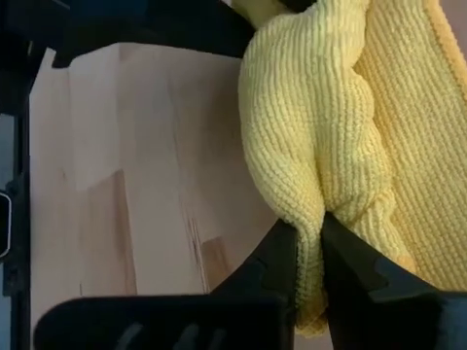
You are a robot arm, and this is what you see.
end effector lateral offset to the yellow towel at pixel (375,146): Right 0.021 metres.
